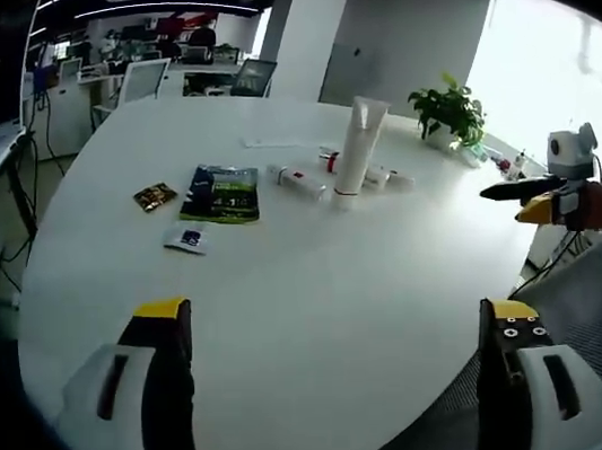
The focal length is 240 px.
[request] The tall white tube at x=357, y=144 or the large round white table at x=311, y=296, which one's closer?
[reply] The large round white table.
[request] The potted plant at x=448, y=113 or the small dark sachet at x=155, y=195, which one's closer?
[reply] The small dark sachet.
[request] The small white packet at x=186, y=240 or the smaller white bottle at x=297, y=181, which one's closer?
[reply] The small white packet.
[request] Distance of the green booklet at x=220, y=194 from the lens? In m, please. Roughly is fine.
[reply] Maybe 0.34m.
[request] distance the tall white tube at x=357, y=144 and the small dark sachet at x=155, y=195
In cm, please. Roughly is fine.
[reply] About 33cm.
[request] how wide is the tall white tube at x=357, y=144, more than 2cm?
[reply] yes
